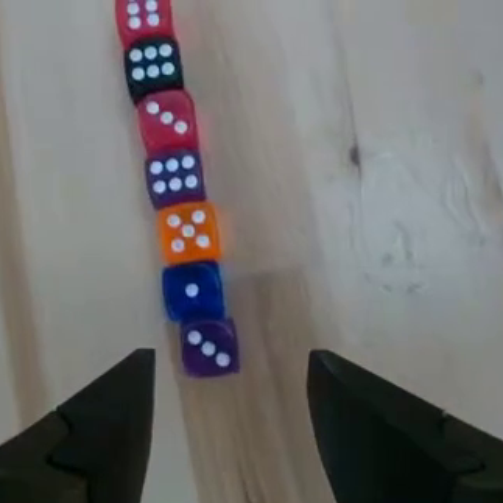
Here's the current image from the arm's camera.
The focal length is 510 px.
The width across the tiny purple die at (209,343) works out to 1.3 cm.
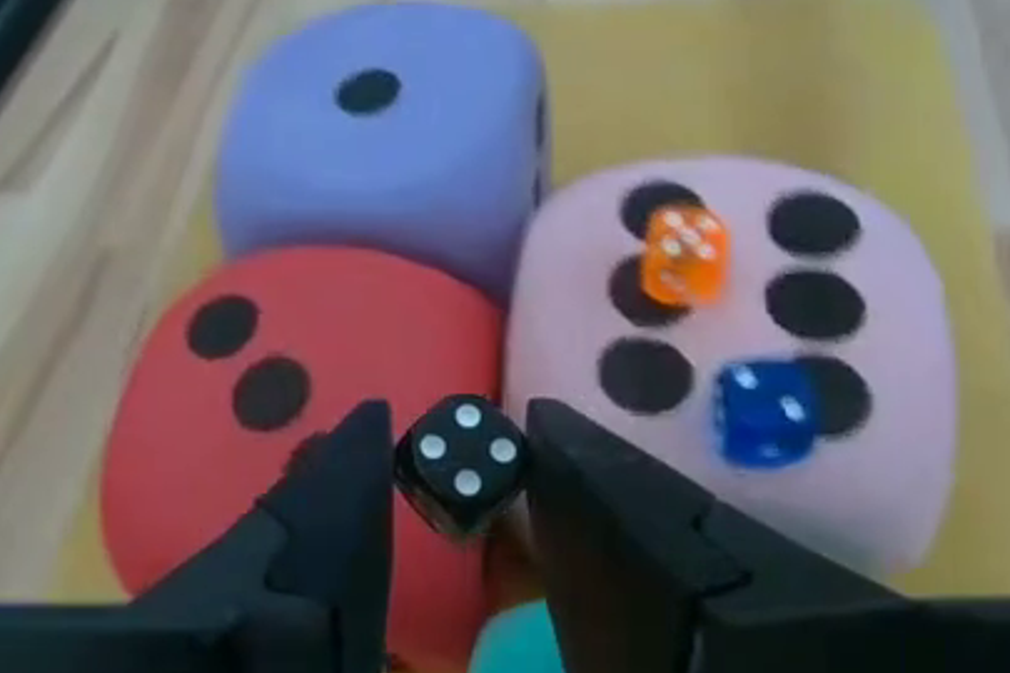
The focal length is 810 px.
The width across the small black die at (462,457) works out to 1.5 cm.
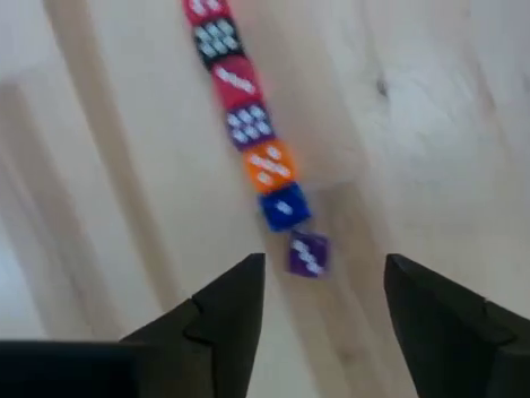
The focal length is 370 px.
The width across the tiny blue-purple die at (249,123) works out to 1.4 cm.
